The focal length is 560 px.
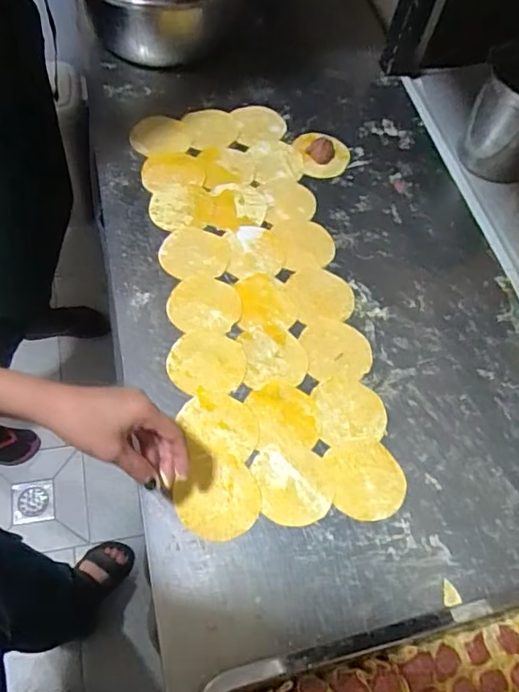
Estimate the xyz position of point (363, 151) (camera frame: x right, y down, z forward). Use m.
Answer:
(0.141, -0.268, 0.798)

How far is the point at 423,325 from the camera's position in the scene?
26.41 inches

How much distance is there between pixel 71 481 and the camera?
131.6cm

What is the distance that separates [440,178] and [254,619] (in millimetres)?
611

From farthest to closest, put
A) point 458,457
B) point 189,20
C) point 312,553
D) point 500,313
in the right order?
1. point 189,20
2. point 500,313
3. point 458,457
4. point 312,553

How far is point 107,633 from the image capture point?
1146mm

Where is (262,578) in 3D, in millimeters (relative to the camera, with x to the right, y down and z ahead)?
(1, 214, 504)

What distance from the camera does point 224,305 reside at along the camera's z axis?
0.650 metres

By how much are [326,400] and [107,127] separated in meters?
0.515

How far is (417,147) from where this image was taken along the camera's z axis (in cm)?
81.2

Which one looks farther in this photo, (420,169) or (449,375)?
(420,169)

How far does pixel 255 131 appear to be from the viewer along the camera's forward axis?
2.654ft

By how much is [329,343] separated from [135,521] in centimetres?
84.5

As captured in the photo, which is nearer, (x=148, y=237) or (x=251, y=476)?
(x=251, y=476)

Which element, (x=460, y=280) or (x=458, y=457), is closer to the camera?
(x=458, y=457)

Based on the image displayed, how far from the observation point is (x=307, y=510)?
543 millimetres

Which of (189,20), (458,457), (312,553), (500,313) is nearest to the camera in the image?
(312,553)

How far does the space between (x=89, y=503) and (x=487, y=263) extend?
40.07 inches

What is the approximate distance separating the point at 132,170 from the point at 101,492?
2.773ft

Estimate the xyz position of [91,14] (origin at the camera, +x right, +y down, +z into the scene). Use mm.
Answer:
(-245, -479, 802)

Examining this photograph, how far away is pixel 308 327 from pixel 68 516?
92.2cm

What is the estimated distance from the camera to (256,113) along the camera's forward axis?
2.712ft

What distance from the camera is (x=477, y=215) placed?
0.772 m
